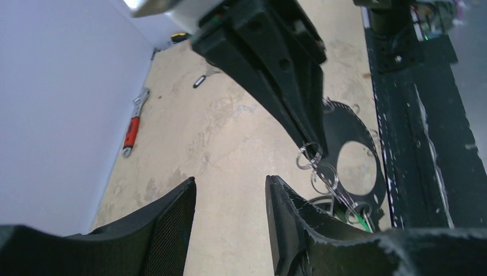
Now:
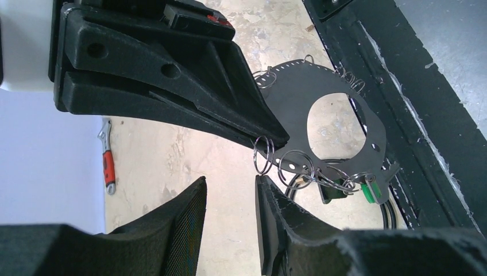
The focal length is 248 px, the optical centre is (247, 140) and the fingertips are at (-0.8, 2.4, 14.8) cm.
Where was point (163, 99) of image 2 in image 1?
[264, 80]
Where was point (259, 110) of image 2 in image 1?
[317, 124]
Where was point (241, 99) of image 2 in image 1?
[310, 110]
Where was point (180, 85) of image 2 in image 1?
[284, 77]
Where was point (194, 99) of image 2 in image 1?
[285, 92]
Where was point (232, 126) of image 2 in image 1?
[297, 125]
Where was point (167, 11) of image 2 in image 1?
[298, 24]
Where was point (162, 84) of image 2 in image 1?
[273, 71]
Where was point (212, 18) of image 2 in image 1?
[318, 44]
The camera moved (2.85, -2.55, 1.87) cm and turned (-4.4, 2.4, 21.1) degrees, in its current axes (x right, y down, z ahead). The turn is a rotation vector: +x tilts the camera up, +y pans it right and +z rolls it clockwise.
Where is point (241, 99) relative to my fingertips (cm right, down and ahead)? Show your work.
In image 1: (310, 110)
Lens distortion: small
Without the rotation = (310, 110) rotated by (4.4, -2.4, -21.1) degrees = (282, 72)
Parallax in x = 282 - 241 = 41 px
Pixels from centre = 282 - 247 = 35 px
Depth = (focal length × move right - pixels from centre × move ahead) / parallax = (248 × 2.85 - 35 × 1.87) / 41 = (706.8 - 65.45) / 41 = 641.35 / 41 = 15.6 cm
Right of the camera = (x - centre x) × depth / focal length = (241 - 247) × 15.6 / 248 = -0.4 cm
Down from the camera = (y - centre y) × depth / focal length = (99 - 140) × 15.6 / 248 = -2.6 cm
Offset = (right, down, depth) - fingertips = (-0.4, -2.6, 15.6) - (-0.8, 2.4, 14.8) = (0.4, -5.0, 0.8) cm
Between the fingers? no
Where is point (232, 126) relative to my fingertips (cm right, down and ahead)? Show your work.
In image 1: (297, 125)
Lens distortion: small
Without the rotation = (297, 125) rotated by (4.4, -2.4, -21.1) degrees = (275, 91)
Parallax in x = 275 - 232 = 43 px
Pixels from centre = 275 - 247 = 28 px
Depth = (focal length × move right - pixels from centre × move ahead) / parallax = (248 × 2.85 - 28 × 1.87) / 43 = (706.8 - 52.36) / 43 = 654.44 / 43 = 15.2 cm
Right of the camera = (x - centre x) × depth / focal length = (232 - 247) × 15.2 / 248 = -0.9 cm
Down from the camera = (y - centre y) × depth / focal length = (126 - 140) × 15.2 / 248 = -0.9 cm
Offset = (right, down, depth) - fingertips = (-0.9, -0.9, 15.2) - (-0.8, 2.4, 14.8) = (-0.1, -3.3, 0.4) cm
Between the fingers? no
